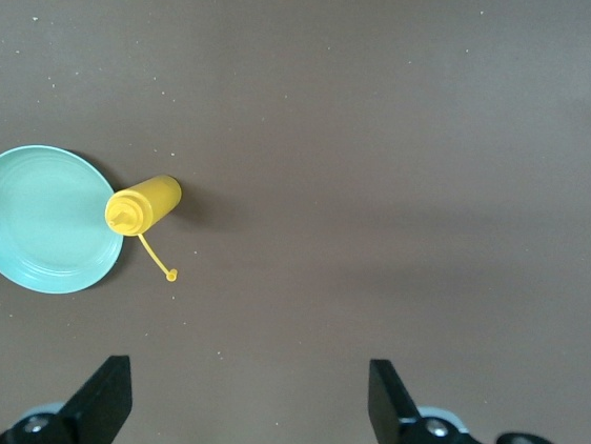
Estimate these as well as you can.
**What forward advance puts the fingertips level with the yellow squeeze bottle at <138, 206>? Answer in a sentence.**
Projected onto the approach axis, the distance from the fingertips to the yellow squeeze bottle at <138, 206> comes to 23.9 cm.

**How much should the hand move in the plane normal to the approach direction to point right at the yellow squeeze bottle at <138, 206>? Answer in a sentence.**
Aligning the claw with the yellow squeeze bottle at <138, 206> in the gripper's own frame takes 12.5 cm left and 4.5 cm up.

